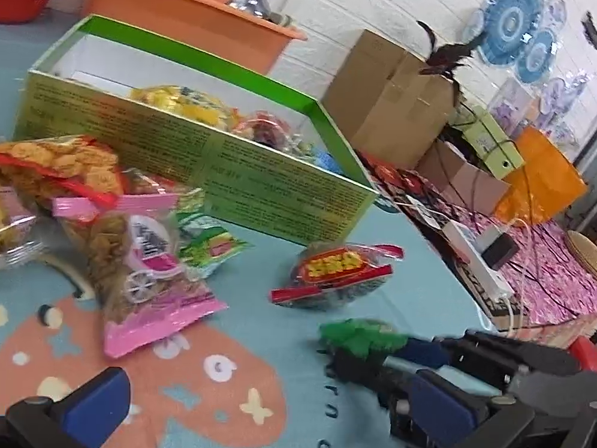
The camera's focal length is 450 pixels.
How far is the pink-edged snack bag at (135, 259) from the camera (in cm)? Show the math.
True size ≈ 6.9 cm
Edge pixels: (114, 207), (168, 335)
Size in pixels = sqrt((168 - 114)^2 + (335 - 207)^2) = 139 px
Depth = focal length * true size / size in pixels = 450 * 6.9 / 139 = 22.3 cm
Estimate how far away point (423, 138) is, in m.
0.97
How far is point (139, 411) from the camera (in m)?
0.19
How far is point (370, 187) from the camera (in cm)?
34.9
